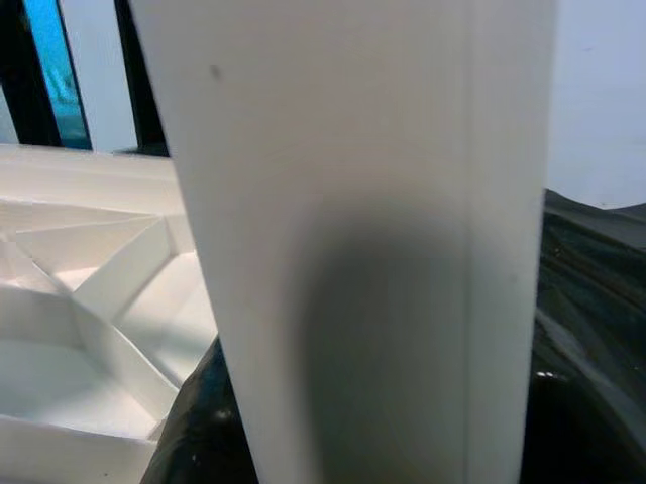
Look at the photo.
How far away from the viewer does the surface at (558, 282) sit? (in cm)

32.5 centimeters

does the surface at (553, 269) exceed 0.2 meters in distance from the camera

yes

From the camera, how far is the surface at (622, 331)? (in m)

0.294 meters

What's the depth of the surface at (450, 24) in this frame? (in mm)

37 millimeters

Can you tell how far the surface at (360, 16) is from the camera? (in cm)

3.8 centimeters

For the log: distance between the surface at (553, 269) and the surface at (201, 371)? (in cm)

35.1 centimeters

